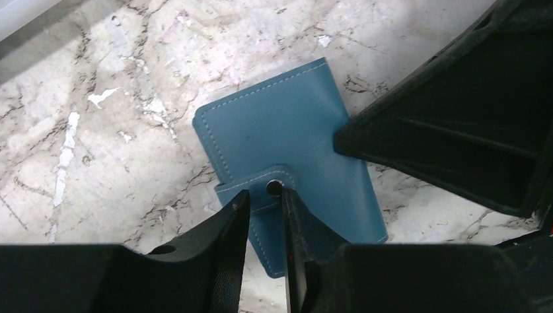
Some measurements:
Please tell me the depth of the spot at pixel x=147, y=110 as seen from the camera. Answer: 16.6 cm
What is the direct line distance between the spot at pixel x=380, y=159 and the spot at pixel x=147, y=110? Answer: 13.0 cm
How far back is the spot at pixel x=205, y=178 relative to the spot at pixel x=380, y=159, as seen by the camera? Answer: 3.9 cm
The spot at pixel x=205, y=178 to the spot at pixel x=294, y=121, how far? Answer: 6.6 cm
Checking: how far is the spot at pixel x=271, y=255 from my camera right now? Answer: 15.9 cm
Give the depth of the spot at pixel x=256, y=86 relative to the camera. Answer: 14.6 cm
